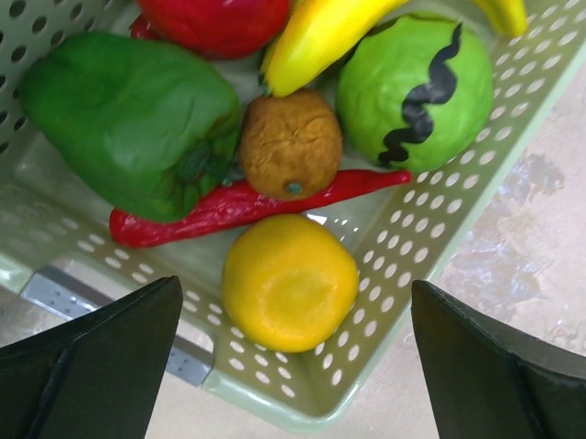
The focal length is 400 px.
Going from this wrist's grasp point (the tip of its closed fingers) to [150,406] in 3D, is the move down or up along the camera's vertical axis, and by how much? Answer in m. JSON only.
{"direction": "down", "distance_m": 0.033}

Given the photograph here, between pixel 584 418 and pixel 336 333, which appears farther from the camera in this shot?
pixel 336 333

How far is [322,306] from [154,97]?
0.403 ft

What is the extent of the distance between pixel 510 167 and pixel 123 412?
182 millimetres

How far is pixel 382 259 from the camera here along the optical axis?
0.726 ft

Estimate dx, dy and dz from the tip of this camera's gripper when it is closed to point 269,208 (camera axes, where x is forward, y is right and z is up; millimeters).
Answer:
(66, -13, 31)

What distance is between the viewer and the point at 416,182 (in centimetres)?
23.6

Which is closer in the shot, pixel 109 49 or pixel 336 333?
pixel 109 49

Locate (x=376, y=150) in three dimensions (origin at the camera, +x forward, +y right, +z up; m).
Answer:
(0.198, 0.042, 0.035)

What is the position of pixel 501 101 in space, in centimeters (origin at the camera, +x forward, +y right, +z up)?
(20.7, 11.3, 6.4)

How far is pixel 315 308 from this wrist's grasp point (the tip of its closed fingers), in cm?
5.5

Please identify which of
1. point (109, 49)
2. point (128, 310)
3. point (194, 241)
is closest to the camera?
point (128, 310)

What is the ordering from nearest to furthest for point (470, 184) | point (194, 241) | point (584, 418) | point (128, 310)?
point (584, 418) < point (128, 310) < point (470, 184) < point (194, 241)

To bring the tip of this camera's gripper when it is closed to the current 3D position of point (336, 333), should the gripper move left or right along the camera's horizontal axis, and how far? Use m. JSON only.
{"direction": "right", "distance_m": 0.023}

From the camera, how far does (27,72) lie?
177 millimetres

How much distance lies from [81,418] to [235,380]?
0.094 meters

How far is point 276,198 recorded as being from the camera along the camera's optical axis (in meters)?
0.199

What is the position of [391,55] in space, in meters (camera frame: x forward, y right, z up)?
(0.175, 0.044, 0.074)

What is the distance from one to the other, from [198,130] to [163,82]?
0.075ft

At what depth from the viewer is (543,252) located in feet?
0.945

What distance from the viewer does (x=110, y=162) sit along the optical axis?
160 millimetres

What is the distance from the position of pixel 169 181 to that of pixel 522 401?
0.482 feet

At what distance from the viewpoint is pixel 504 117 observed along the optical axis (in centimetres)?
19.6

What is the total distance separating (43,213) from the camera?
201 mm

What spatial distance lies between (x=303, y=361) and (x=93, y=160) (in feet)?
0.476

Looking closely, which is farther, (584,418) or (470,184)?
(470,184)

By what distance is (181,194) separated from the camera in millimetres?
188
